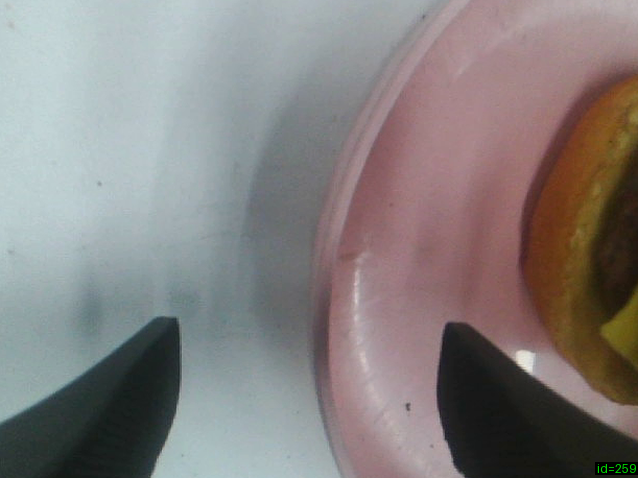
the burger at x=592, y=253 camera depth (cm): 13.5
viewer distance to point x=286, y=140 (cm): 13.6
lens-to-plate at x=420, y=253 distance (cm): 14.4
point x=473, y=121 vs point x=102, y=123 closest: point x=102, y=123
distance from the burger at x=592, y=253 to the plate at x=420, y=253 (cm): 4.3
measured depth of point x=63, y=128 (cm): 11.5
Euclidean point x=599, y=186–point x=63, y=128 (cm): 13.1
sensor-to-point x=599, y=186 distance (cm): 13.5
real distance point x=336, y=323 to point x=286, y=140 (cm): 5.0
